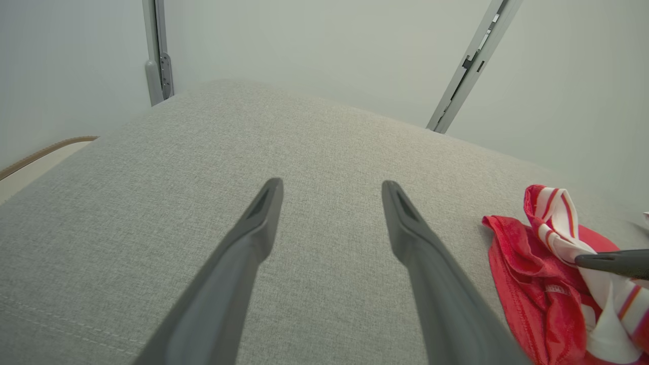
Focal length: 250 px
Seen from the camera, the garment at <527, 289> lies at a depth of 0.228 m.
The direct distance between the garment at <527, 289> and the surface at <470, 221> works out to 0.090 m.
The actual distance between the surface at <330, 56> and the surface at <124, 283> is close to 0.812 m.
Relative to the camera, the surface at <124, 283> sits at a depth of 0.176 m.
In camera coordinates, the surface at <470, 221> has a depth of 0.298 m.
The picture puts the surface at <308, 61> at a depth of 0.833 m.
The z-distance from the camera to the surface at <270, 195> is 0.092 m.
